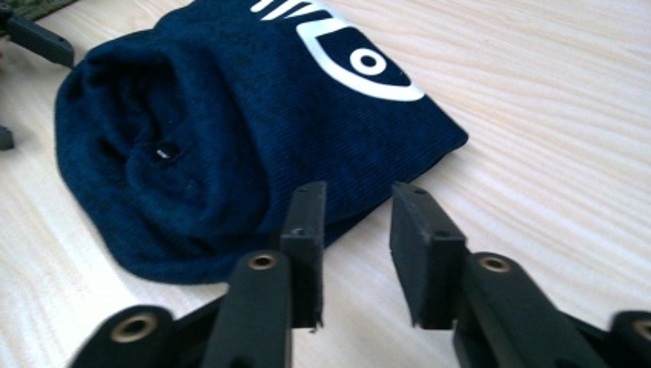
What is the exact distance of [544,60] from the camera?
0.220m

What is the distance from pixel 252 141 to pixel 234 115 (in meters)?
0.017

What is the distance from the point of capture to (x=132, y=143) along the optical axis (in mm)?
200

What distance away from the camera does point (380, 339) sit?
5.82 inches

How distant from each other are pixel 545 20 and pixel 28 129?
0.384 m

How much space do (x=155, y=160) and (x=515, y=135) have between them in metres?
0.207

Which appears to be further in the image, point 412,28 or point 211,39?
point 412,28

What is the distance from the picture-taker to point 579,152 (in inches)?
7.15

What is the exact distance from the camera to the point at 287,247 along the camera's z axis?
0.243 feet

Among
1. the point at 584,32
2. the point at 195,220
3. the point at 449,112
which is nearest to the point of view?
the point at 195,220

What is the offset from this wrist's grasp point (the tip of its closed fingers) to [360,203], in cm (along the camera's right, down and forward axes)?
(0.8, 0.3, 5.2)

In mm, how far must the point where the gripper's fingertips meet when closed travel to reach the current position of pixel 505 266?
53

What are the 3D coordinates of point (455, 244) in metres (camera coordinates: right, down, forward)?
(0.028, 0.013, 0.072)

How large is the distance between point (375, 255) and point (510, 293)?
4.25 inches

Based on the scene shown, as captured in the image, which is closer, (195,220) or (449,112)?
(195,220)

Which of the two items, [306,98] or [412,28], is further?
[412,28]

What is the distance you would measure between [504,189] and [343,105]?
0.096m

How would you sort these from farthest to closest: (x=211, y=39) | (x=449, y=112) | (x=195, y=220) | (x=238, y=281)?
(x=449, y=112), (x=211, y=39), (x=195, y=220), (x=238, y=281)

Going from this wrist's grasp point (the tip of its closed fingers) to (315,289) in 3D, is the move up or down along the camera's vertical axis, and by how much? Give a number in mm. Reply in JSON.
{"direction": "down", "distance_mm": 17}

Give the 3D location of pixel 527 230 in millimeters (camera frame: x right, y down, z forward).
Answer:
(99, 23, 163)

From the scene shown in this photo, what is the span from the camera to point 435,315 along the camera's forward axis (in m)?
0.077

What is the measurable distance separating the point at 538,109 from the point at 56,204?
30.1cm

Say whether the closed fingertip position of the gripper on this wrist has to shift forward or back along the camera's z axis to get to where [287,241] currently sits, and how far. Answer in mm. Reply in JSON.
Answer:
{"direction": "back", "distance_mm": 38}

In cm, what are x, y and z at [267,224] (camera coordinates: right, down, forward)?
(-2.7, 2.0, 15.9)

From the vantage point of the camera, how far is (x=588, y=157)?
0.588 ft

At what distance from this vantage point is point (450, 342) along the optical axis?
0.144 meters

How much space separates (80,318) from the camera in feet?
0.553
